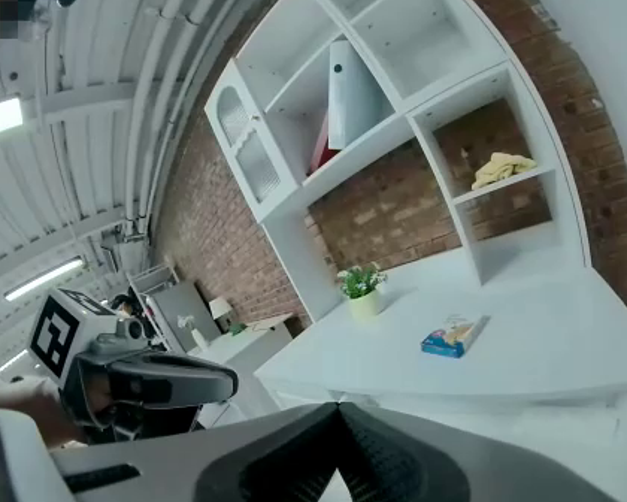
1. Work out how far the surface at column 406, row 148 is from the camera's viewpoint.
823 millimeters
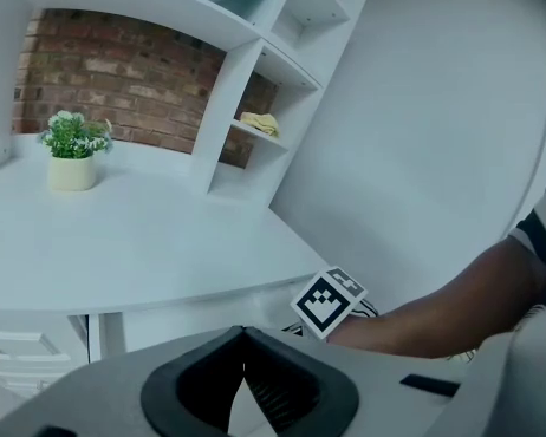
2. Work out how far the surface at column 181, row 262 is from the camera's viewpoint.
280 millimeters
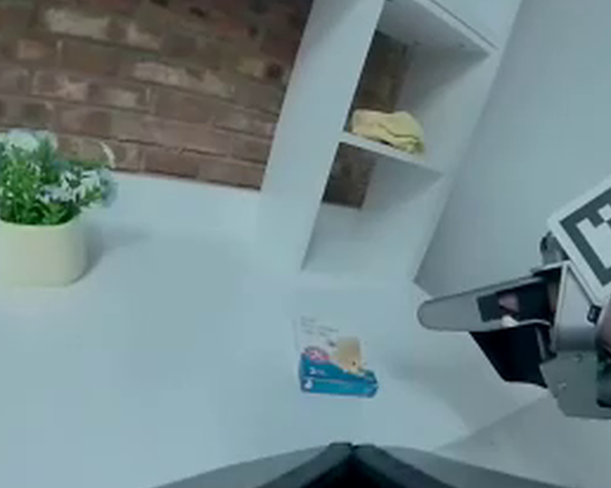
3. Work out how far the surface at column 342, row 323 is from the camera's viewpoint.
521 millimeters
